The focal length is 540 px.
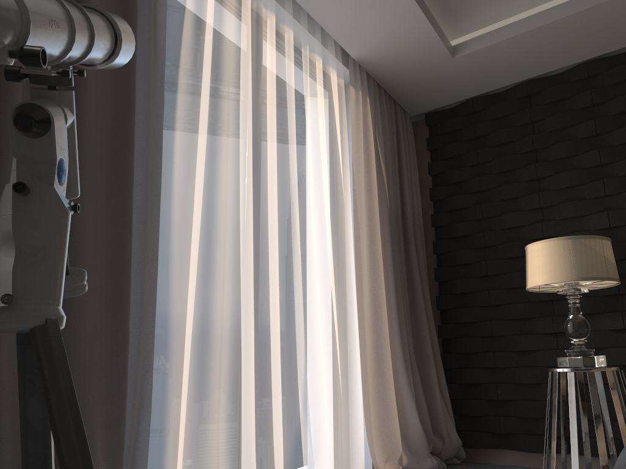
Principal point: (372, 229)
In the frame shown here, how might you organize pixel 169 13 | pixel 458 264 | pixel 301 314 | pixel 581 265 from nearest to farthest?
pixel 169 13 → pixel 301 314 → pixel 581 265 → pixel 458 264

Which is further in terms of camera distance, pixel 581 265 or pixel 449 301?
pixel 449 301

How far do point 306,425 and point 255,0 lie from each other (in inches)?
77.0

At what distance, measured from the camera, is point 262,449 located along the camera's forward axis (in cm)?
214

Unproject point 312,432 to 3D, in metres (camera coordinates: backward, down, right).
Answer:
(-2.51, 0.95, -0.28)

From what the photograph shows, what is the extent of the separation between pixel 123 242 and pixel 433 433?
2462mm

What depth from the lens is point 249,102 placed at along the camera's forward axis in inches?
90.4

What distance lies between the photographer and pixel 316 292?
2630 millimetres

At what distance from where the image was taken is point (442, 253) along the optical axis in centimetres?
385

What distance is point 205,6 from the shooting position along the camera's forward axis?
214 centimetres

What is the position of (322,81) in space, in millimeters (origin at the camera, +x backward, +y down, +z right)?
(-2970, -816, -273)

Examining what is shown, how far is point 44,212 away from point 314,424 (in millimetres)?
2013

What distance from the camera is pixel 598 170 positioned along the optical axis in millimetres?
3325

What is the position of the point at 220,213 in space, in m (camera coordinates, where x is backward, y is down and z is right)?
(-2.07, -0.06, -0.58)

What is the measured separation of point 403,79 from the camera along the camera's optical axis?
11.8 ft

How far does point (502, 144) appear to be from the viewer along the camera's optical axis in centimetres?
372

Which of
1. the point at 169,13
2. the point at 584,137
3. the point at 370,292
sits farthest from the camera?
the point at 584,137

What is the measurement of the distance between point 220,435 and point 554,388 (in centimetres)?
158

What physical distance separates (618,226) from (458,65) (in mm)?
1407

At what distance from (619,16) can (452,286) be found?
1.93 m

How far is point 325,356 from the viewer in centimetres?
269

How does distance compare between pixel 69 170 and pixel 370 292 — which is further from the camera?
pixel 370 292
